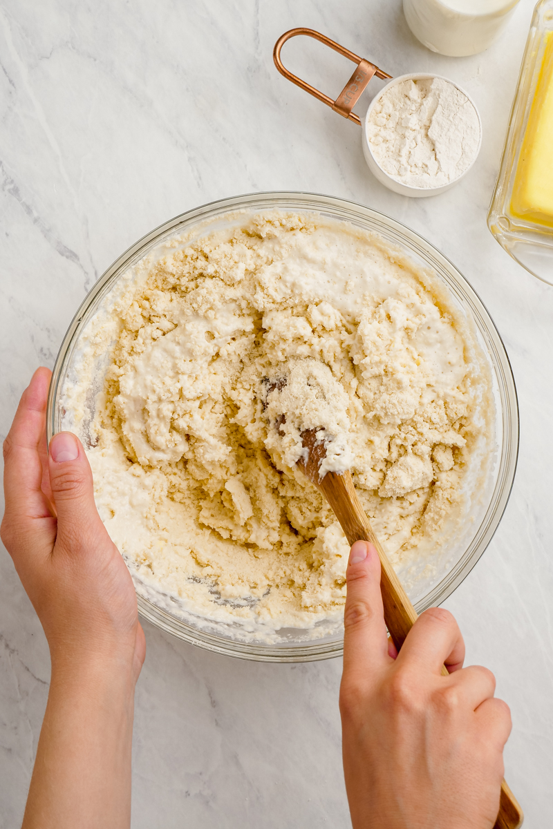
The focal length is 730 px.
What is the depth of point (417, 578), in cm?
41.1
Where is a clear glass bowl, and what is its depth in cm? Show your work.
Position in the image: (475, 322)
Opposite edges: (229, 199), (428, 604)
Span in pixels = sqrt((428 - 229)**2 + (604 - 199)**2) = 451 px
Real span ~ 24.7 cm
Depth = focal length * real span / span in pixels = 730 * 24.7 / 451 = 40.0 cm
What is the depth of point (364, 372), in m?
0.392
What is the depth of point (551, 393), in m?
0.443
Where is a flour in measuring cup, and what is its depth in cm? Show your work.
Position in the image: (424, 132)
Opposite edges: (368, 119), (478, 145)
Span in pixels = sqrt((478 - 368)**2 + (145 - 119)**2) = 113 px
Real span ~ 6.6 cm
Depth = focal length * real span / span in pixels = 730 * 6.6 / 113 = 42.6 cm
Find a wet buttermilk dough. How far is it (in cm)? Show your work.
Position in the image: (224, 414)
Opposite edges: (134, 577), (403, 258)
Span in pixels = sqrt((403 - 134)**2 + (577 - 258)**2) = 417 px
Real span ~ 23.2 cm
Depth = focal length * real span / span in pixels = 730 * 23.2 / 417 = 40.6 cm
